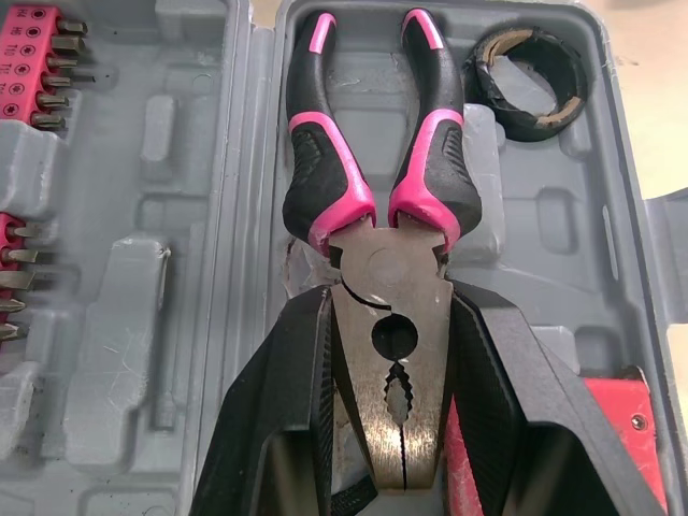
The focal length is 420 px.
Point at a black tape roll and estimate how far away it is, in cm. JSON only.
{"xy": [553, 58], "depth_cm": 15.8}
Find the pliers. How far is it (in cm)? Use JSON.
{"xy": [392, 295], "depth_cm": 8.7}
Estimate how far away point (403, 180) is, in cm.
10.0
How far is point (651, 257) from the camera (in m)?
0.13
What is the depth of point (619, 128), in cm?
14.1
